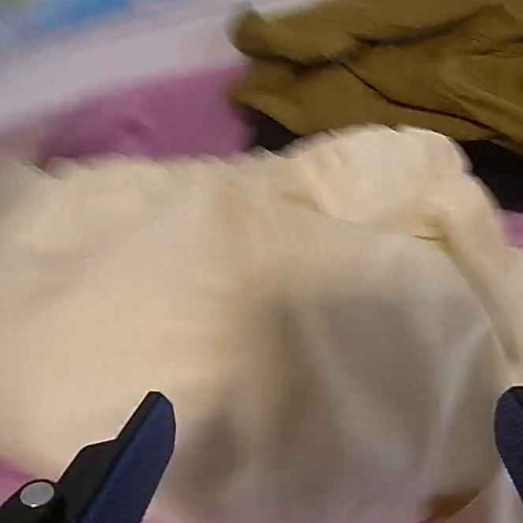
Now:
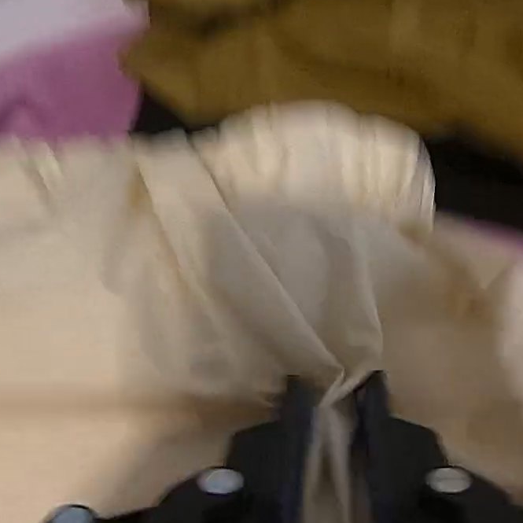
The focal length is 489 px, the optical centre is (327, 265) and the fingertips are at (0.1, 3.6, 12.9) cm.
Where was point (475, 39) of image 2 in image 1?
[498, 79]
